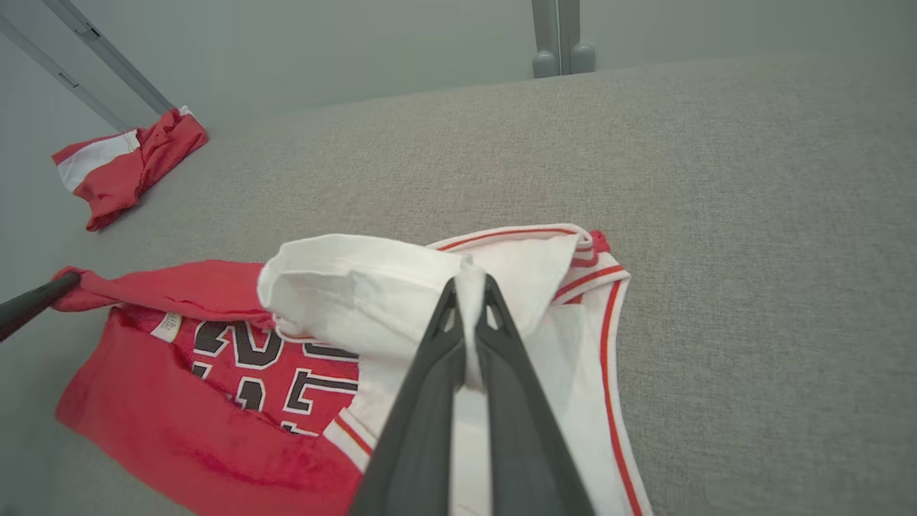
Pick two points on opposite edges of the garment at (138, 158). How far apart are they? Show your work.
True size ≈ 19.6 cm
Opposite edges: (73, 192), (201, 126)
Size in the image = sqrt((201 - 73)^2 + (192 - 126)^2) = 144 px
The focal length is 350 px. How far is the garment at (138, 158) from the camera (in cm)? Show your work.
Depth = focal length * true size / size in the image = 350 * 19.6 / 144 = 47.6 cm
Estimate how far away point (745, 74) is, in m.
0.280
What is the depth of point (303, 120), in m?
0.441
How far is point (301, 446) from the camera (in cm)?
19.6
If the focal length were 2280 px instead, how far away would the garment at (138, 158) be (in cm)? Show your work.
Depth = focal length * true size / size in the image = 2280 * 19.6 / 144 = 310.3 cm
